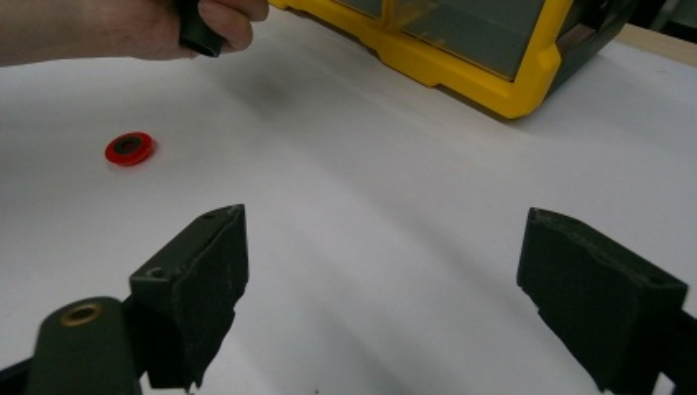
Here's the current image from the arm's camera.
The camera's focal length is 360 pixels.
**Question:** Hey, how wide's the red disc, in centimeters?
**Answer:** 3.0cm or so.

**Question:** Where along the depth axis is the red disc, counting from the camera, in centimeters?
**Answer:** Depth: 23.3cm.

